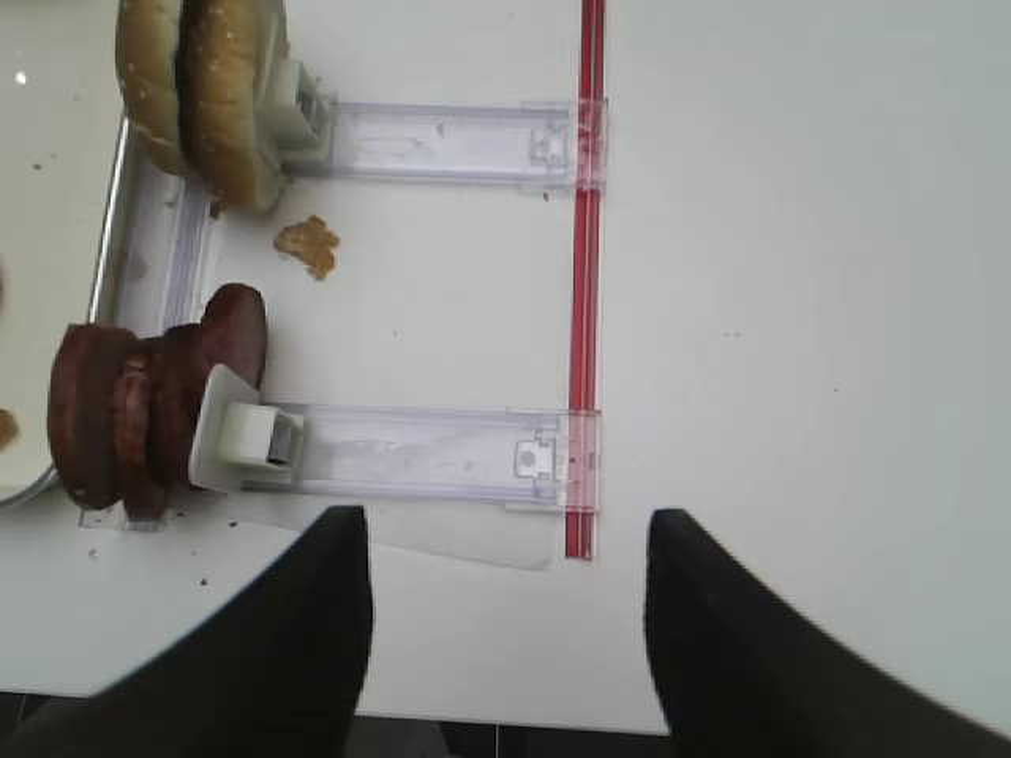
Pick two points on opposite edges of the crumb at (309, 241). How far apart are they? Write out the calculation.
Actual size ≈ 2.4 cm
Endpoints: (288, 226), (333, 259)
Apparent size = √((333 - 288)² + (259 - 226)²) = 56 px
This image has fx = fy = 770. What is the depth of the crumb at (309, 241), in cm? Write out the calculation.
Depth = focal length · actual size / apparent size = 770 · 2.4 / 56 = 33.0 cm
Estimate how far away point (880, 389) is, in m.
0.30
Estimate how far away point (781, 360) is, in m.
0.30
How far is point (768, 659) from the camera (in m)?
0.08
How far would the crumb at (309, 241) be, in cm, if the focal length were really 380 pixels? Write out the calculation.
Depth = focal length · actual size / apparent size = 380 · 2.4 / 56 = 16.3 cm
